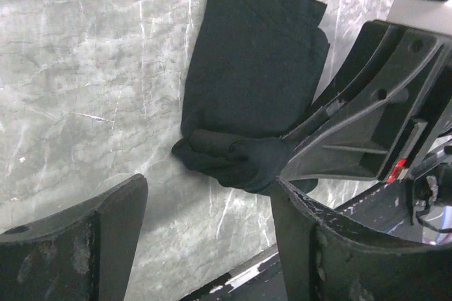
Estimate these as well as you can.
Determine if the black cloth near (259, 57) is positioned left of the end effector. Yes or no? No.
Please estimate how far the black cloth lies ahead of the gripper tips along its pointing axis. Use a full sentence. Only counting the approach direction, the black cloth is forward of the fingertip plane by 104 mm.
